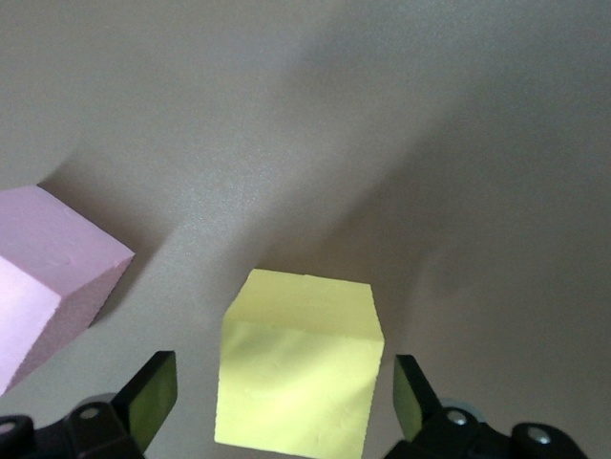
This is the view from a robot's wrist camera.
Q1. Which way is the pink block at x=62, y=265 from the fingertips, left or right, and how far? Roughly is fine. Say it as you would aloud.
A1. Left four inches

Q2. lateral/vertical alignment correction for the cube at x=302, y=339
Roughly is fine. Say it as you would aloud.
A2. Right zero inches, up one inch

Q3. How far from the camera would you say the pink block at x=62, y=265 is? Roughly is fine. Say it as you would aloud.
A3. Six inches

